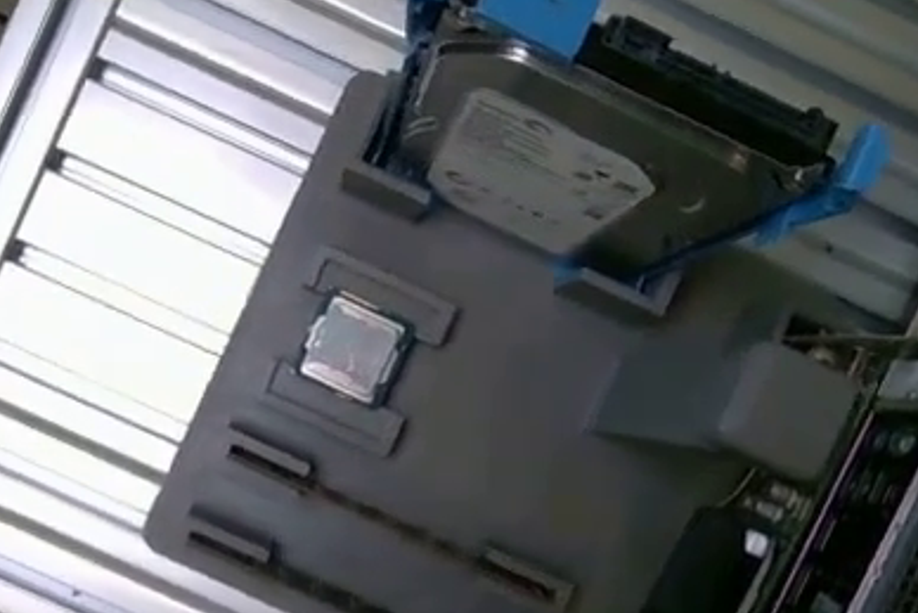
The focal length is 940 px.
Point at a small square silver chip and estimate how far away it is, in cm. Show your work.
Location: (356, 346)
Edges: (309, 327), (396, 371)
Span in the image = sqrt((396 - 309)^2 + (371 - 327)^2) = 97 px
True span: about 3.7 cm
Depth = focal length * true span / span in the image = 940 * 3.7 / 97 = 35.9 cm
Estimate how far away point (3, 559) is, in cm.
37.7
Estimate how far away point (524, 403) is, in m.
0.37
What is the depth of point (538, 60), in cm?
22.0
